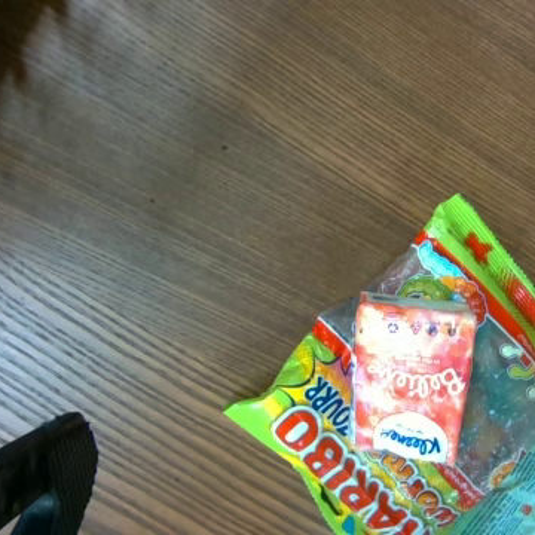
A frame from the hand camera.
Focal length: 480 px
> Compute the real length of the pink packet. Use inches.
Probably 2.8 inches.
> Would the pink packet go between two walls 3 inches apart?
yes
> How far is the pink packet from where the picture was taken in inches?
8.2 inches, roughly.
